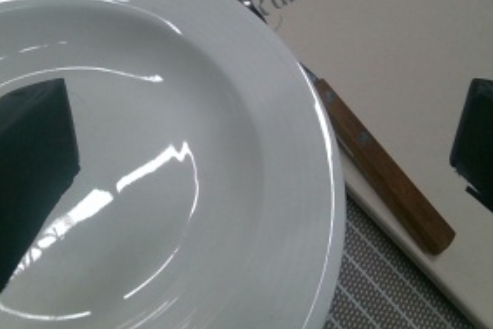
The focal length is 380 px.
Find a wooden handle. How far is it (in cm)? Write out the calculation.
Position in the image: (431, 232)
Edges: (367, 176), (389, 157)
Size in pixels = sqrt((389 - 367)^2 + (176 - 157)^2) = 29 px
Actual size ≈ 1.4 cm
Depth = focal length * actual size / size in pixels = 380 * 1.4 / 29 = 18.3 cm
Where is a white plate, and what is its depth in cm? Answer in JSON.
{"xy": [187, 246], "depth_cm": 15.0}
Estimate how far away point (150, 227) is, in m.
0.152
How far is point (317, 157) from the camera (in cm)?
15.3
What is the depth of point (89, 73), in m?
0.176
